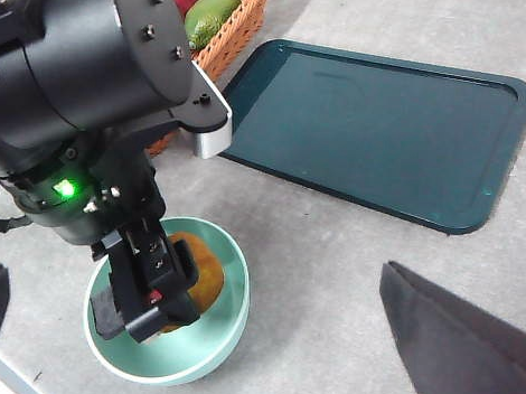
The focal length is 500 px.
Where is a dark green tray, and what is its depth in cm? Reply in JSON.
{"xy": [375, 132], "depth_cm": 44.2}
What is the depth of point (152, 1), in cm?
21.4
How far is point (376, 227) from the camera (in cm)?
39.0
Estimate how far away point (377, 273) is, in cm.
36.8
